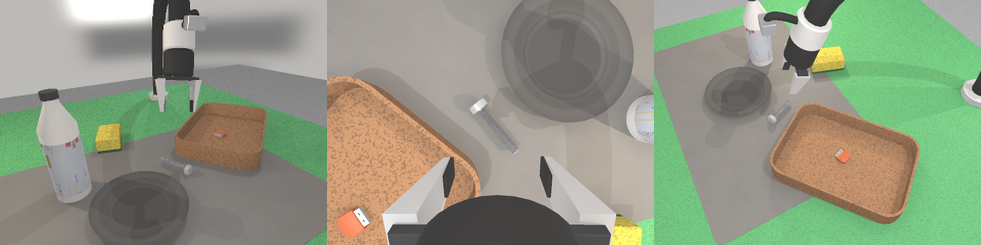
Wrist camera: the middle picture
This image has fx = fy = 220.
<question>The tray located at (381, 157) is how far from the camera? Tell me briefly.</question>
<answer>Approximately 10.7 inches.</answer>
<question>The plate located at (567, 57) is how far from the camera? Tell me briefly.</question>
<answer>Approximately 11.7 inches.</answer>
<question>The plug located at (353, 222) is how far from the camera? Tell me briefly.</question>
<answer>Approximately 10.3 inches.</answer>
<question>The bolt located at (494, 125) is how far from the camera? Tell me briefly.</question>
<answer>Approximately 10.9 inches.</answer>
